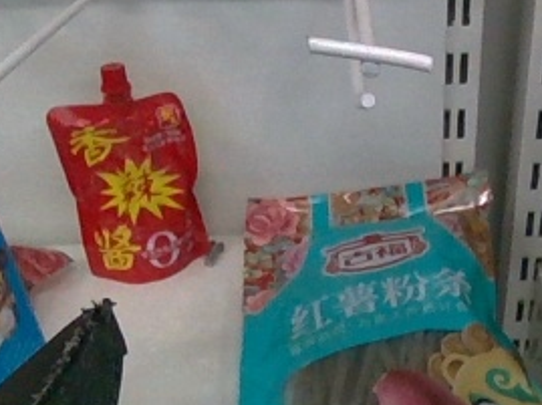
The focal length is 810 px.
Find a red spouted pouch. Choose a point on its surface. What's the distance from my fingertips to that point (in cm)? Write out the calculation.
Where the fingertips would meet: pixel (446, 341), depth: about 10.0 cm
Red spouted pouch: pixel (127, 150), depth: about 58.6 cm
Ahead = object depth - fingertip depth = 58.6 - 10.0 = 48.6 cm
Right of the fingertips: about -18.7 cm
Down from the fingertips: about -2.8 cm
Total distance = sqrt(ahead^2 + right^2 + down^2) = sqrt(48.6^2 + (-18.7)^2 + (-2.8)^2) = 52.1 cm
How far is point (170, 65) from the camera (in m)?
0.60
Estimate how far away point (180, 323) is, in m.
0.59
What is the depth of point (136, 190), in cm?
60.1
